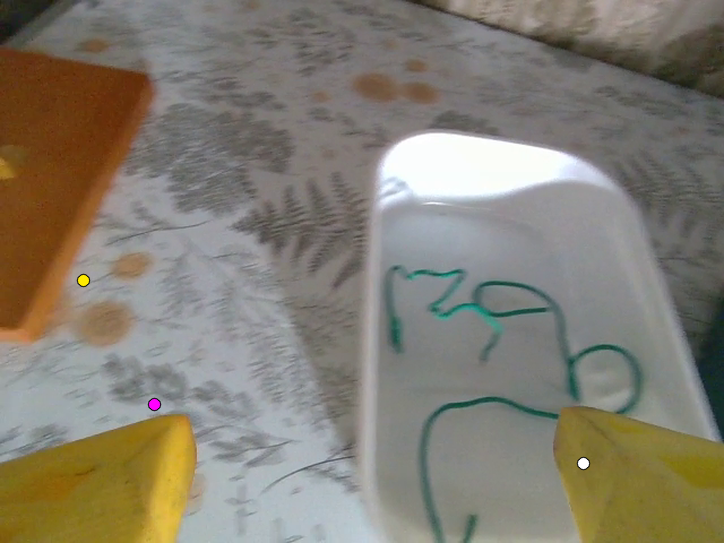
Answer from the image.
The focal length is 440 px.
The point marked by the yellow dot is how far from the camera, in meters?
It's about 0.258 m away.
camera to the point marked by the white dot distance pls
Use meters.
0.083 m from the camera.
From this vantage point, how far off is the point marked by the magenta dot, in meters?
It's about 0.230 m away.
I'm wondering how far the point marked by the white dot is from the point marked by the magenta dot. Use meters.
They're about 0.214 m apart.
